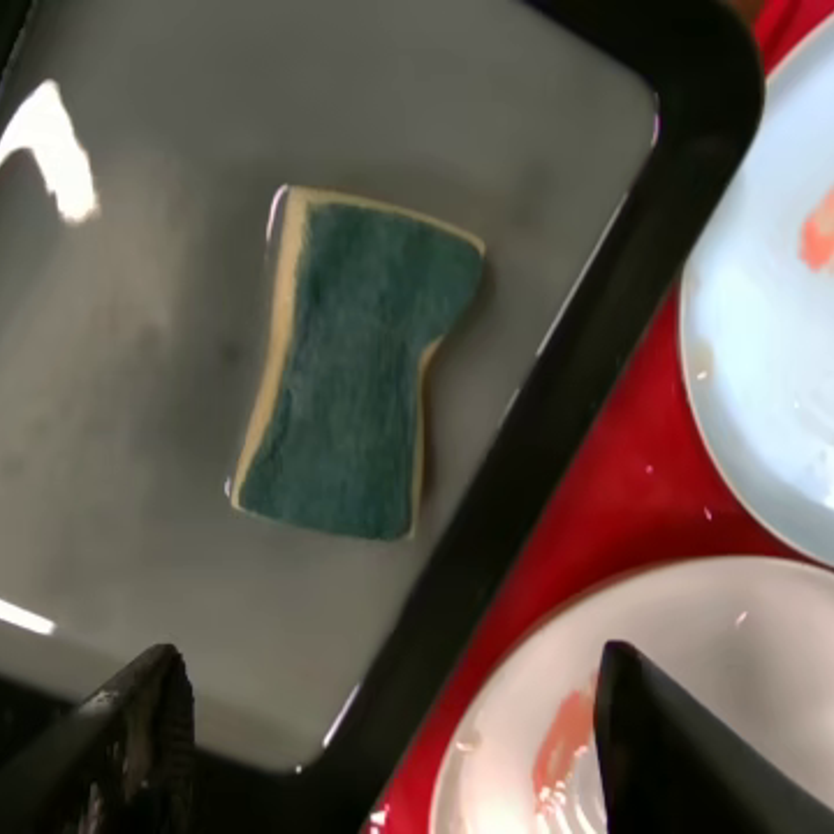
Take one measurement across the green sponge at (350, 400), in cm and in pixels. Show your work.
True size ≈ 8.8 cm
Edges: (329, 532), (383, 205)
Size in the image = sqrt((383 - 329)^2 + (532 - 205)^2) = 331 px
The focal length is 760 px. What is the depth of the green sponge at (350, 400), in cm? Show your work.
Depth = focal length * true size / size in the image = 760 * 8.8 / 331 = 20.2 cm
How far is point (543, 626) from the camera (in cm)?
24.2
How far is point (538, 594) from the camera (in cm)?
25.1
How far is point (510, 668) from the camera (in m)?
0.247
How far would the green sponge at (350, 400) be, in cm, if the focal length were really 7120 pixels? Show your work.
Depth = focal length * true size / size in the image = 7120 * 8.8 / 331 = 189.3 cm
